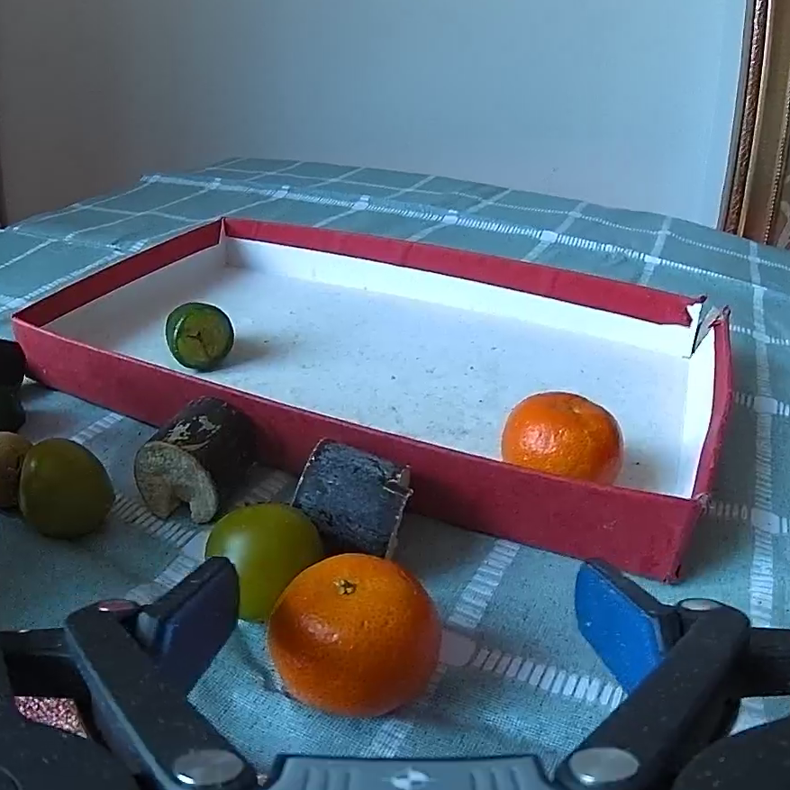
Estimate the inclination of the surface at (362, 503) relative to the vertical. 56 deg.
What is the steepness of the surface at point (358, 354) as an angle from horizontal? 1 deg.
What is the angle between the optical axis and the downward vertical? 60 deg.
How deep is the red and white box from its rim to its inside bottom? 0.032 m.
